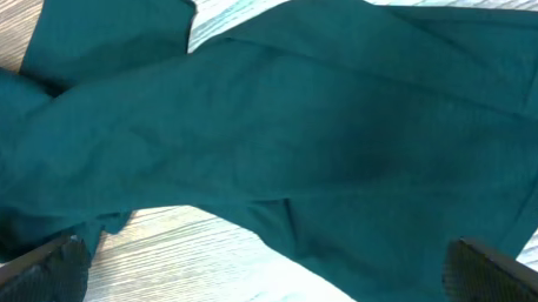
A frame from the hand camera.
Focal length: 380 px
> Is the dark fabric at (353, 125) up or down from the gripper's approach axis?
down
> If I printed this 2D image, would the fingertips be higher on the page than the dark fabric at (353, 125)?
no
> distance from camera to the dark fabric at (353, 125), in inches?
13.7 inches
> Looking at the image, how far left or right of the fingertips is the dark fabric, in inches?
right by 3.1 inches
